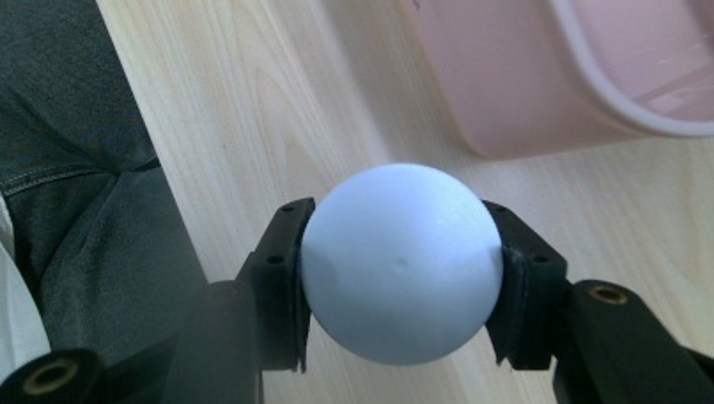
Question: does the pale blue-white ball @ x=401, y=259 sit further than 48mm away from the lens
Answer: yes

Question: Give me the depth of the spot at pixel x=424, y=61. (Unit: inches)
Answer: Approximately 8.0in.

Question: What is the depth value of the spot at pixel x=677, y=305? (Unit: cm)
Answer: The camera is 20.0cm from the spot at pixel x=677, y=305.

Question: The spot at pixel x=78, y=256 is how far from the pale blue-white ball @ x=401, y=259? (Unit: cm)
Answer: Estimated: 29.9cm.

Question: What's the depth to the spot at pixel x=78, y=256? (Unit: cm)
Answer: The spot at pixel x=78, y=256 sits about 28.3cm away.

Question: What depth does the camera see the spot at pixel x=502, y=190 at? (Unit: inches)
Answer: Looks like 8.0in.

